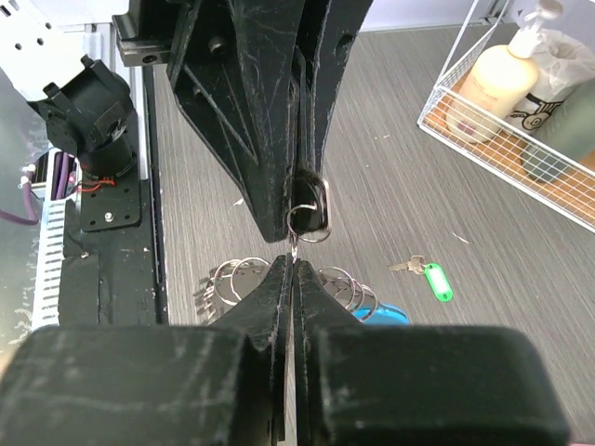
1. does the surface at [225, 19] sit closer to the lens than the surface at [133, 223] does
yes
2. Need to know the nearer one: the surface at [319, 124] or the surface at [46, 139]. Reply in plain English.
In this photo, of the surface at [319, 124] and the surface at [46, 139], the one closer to the camera is the surface at [319, 124].
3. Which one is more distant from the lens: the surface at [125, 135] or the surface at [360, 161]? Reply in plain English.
Between the surface at [125, 135] and the surface at [360, 161], the greater distance from the camera belongs to the surface at [360, 161].
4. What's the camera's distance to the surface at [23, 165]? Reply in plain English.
The surface at [23, 165] appears at a camera distance of 474 millimetres.
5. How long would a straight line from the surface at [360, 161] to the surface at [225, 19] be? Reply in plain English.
A straight line from the surface at [360, 161] to the surface at [225, 19] would be 419 millimetres long.
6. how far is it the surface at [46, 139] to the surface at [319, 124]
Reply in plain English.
The estimated distance from the surface at [319, 124] to the surface at [46, 139] is 512 millimetres.
